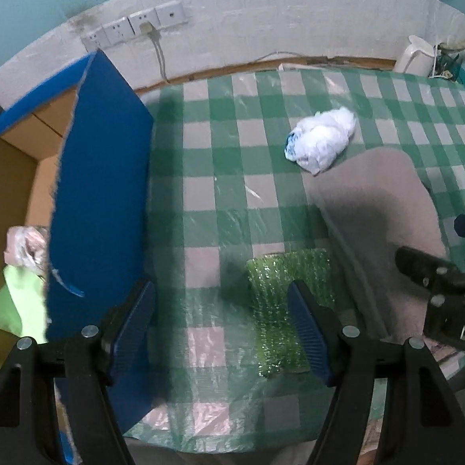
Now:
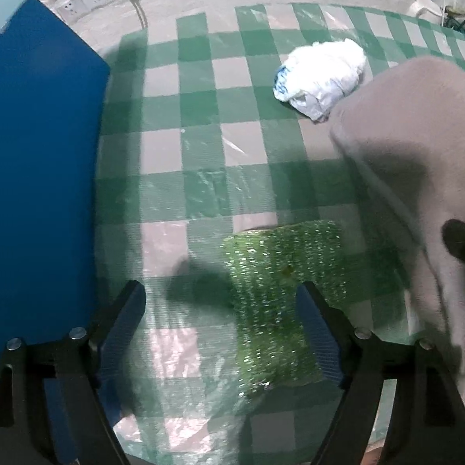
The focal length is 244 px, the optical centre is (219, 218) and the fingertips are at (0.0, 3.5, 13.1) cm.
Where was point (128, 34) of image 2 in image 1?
[163, 86]
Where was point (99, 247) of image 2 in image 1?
[149, 265]
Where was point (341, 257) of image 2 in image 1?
[330, 275]
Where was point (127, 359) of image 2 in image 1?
[169, 351]
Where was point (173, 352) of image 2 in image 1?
[205, 346]
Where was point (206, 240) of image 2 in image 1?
[233, 261]
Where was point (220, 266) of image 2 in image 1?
[243, 280]
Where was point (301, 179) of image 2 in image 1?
[302, 219]
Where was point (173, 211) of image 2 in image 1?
[208, 239]
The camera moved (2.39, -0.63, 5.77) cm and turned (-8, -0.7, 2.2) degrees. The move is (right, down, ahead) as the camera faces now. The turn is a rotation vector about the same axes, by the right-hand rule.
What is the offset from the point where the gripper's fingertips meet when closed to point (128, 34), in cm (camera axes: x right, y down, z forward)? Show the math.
Match in image 1: (163, 86)
Lens distortion: too large to triangulate
Estimated depth ≈ 18.5 cm
Right of the camera ≈ -9.3 cm
Down from the camera ≈ -18.9 cm
From the fingertips = (right, down, depth) − fingertips = (-9.3, -18.9, 18.5) − (0.0, 3.5, 13.1) = (-9.3, -22.4, 5.4) cm
Would the fingertips close on that exact spot? no
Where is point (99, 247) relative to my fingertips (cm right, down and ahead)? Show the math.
Match in image 1: (149, 265)
Lens distortion: too large to triangulate
Estimated depth ≈ 15.2 cm
Right of the camera ≈ -8.1 cm
Down from the camera ≈ 2.0 cm
From the fingertips = (right, down, depth) − fingertips = (-8.1, 2.0, 15.2) − (0.0, 3.5, 13.1) = (-8.1, -1.5, 2.1) cm
Would the fingertips close on that exact spot? no
